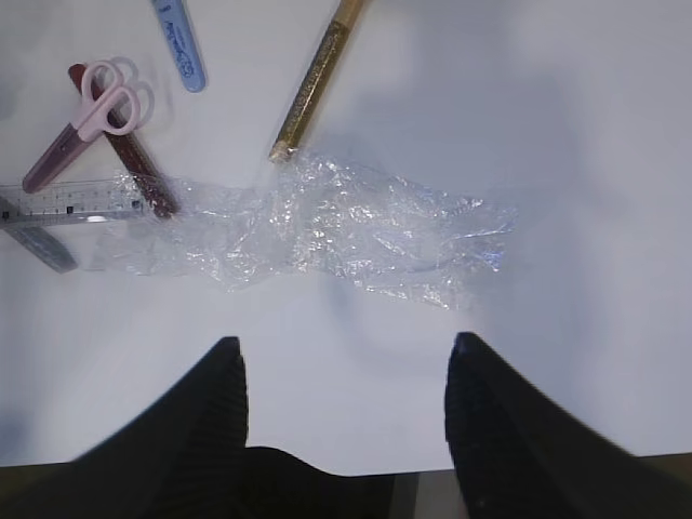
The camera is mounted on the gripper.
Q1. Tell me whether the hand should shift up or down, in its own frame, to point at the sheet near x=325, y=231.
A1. down

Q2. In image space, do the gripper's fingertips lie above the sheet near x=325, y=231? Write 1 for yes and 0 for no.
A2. 0

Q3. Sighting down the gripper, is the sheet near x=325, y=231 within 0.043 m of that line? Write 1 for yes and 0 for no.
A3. 0

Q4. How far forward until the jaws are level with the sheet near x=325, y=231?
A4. 0.228 m

